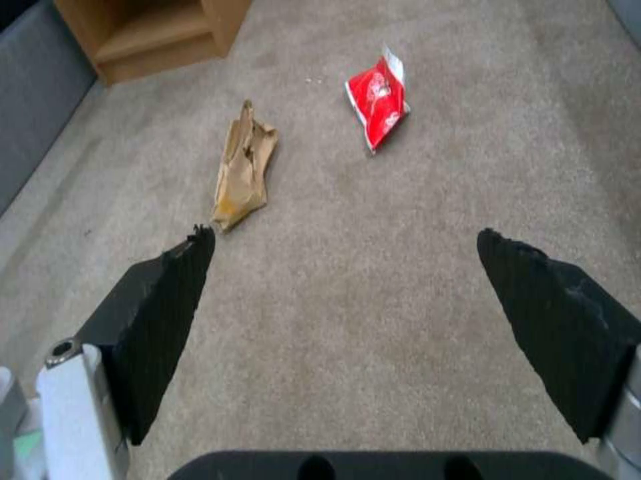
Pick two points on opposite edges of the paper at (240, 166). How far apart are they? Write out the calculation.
Actual size ≈ 7.4 cm
Edges: (221, 163), (264, 170)
Size in the image = √((264 − 221)² + (170 − 163)²) = 44 px
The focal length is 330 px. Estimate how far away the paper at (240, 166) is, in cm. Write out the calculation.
Distance = focal length × actual size ÷ size in the image = 330 × 7.4 ÷ 44 = 55.5 cm
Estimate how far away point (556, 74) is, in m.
0.516
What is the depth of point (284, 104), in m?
0.667
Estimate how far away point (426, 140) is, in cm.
51.3
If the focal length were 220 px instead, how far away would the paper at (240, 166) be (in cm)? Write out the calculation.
Distance = focal length × actual size ÷ size in the image = 220 × 7.4 ÷ 44 = 37.0 cm
